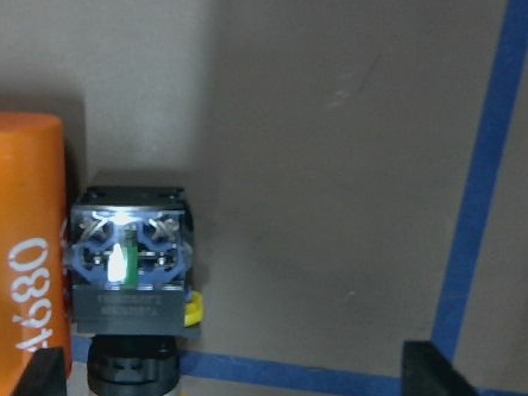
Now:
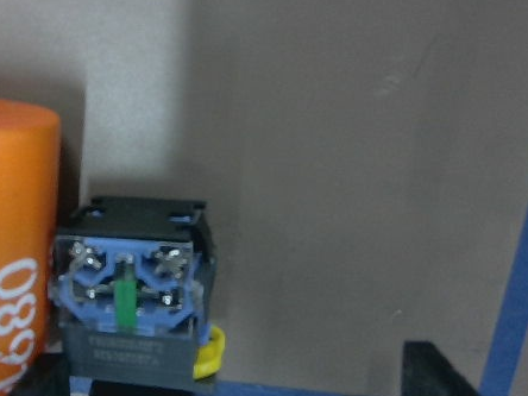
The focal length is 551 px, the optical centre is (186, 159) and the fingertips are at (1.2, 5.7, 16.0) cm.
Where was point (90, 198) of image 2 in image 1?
[91, 187]
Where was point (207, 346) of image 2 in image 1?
[191, 302]
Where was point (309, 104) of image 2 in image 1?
[272, 113]
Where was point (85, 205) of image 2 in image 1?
[87, 191]
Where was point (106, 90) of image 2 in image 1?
[101, 101]
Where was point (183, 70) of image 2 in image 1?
[166, 85]
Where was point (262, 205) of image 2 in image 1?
[233, 198]
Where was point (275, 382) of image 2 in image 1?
[246, 354]
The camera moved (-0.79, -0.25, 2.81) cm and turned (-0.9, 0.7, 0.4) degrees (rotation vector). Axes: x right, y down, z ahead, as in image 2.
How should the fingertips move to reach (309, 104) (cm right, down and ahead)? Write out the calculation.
In image 1: (272, 113)
Lens distortion: small
Without the rotation = (272, 113) rotated by (0.9, -0.7, -0.4) degrees = (265, 104)
Shift in x = 265 - 309 = -44 px
Pixels from centre = 265 - 186 = 79 px
Depth = (focal length · move right - pixels from centre · move ahead) / shift = (551 · (-0.79) - 79 · 2.81) / (-44) = (-435.29 - 221.99) / (-44) = -657.28 / (-44) = 14.9 cm
Right of the camera = (x - centre x) · depth / focal length = (309 - 186) · 14.9 / 551 = 3.3 cm
Down from the camera = (y - centre y) · depth / focal length = (104 - 159) · 14.9 / 551 = -1.5 cm
Offset = (right, down, depth) - fingertips = (3.3, -1.5, 14.9) - (1.2, 5.7, 16.0) = (2.1, -7.2, -1.1) cm
Would the fingertips close on that exact spot? no
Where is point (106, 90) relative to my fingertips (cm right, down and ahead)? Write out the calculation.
In image 1: (101, 101)
Lens distortion: small, but the parallax is too slight for a reliable depth
Estimated depth ≈ 15.0 cm
Right of the camera = (x - centre x) · depth / focal length = (106 - 186) · 15.0 / 551 = -2.2 cm
Down from the camera = (y - centre y) · depth / focal length = (90 - 159) · 15.0 / 551 = -1.9 cm
Offset = (right, down, depth) - fingertips = (-2.2, -1.9, 15.0) - (1.2, 5.7, 16.0) = (-3.4, -7.6, -1.0) cm
Would the fingertips close on that exact spot? no
